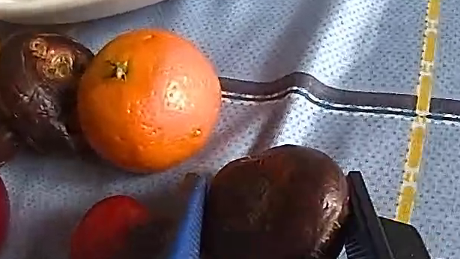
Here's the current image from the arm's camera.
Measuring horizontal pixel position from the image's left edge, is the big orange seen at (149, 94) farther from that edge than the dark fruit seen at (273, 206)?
No
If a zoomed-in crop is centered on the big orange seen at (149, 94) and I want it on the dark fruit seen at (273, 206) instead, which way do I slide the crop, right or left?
Right
